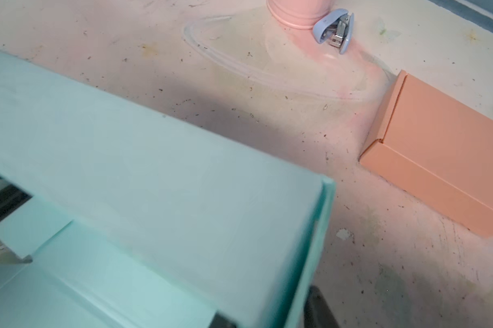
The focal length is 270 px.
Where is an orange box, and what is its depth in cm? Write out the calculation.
Location: (438, 149)
Endpoints: (430, 206), (481, 114)
Apparent span = sqrt((481 - 430)^2 + (206 - 114)^2) = 105 px
True span ≈ 11.3 cm
Distance = focal length * true span / apparent span = 270 * 11.3 / 105 = 29.1 cm
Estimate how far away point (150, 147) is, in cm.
10.0
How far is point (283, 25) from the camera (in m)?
0.373
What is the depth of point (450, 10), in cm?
47.2
